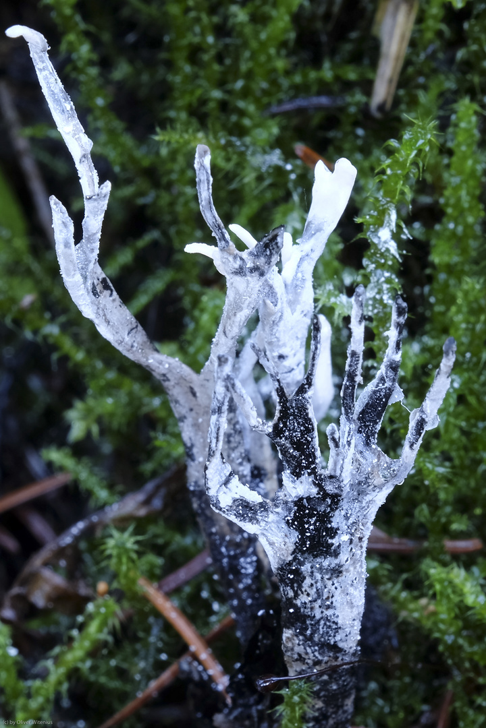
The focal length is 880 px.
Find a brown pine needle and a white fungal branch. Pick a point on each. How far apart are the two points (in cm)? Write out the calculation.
Brown pine needle: at (186, 635), depth ≈ 7.3 cm
White fungal branch: at (138, 340), depth ≈ 6.3 cm
Difference across the image ≈ 2.4 cm
Depth difference = 7.3 - 6.3 = 1.0 cm
Straight-line distance = √(difference across the image² + depth difference²) = √(2.4² + 1.0²) = 2.6 cm
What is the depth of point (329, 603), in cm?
5.9
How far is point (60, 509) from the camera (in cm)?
9.5
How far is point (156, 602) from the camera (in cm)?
7.6
